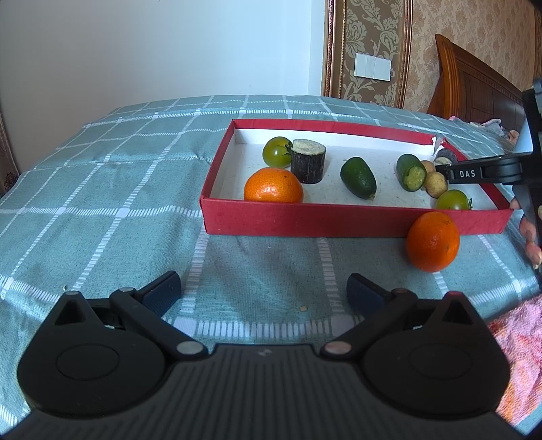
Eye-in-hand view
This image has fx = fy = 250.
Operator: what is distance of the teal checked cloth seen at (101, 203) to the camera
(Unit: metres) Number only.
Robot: 0.217
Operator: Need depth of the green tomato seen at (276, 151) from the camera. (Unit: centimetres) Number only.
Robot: 24.4
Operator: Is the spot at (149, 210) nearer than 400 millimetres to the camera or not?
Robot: yep
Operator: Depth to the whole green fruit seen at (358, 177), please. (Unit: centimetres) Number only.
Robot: 21.2
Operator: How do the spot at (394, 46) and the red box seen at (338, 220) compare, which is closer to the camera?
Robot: red box seen at (338, 220)
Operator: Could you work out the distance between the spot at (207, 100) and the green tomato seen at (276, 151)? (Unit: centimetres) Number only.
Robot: 39.6
